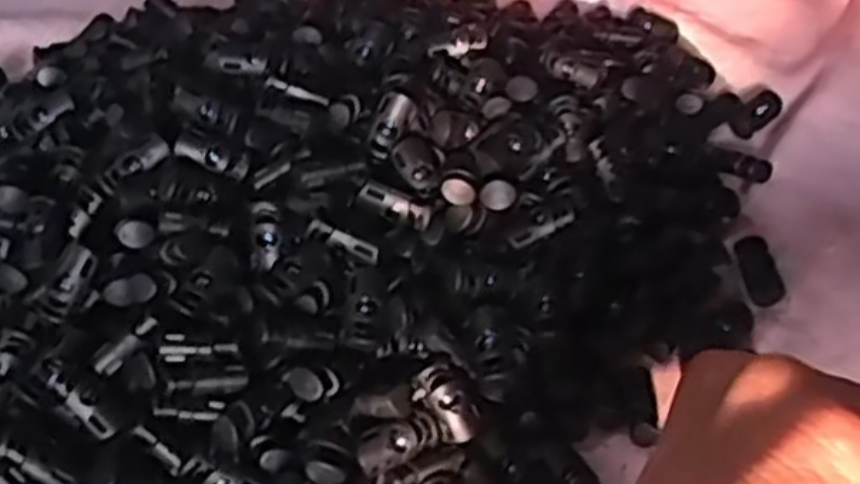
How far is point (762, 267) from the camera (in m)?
0.370
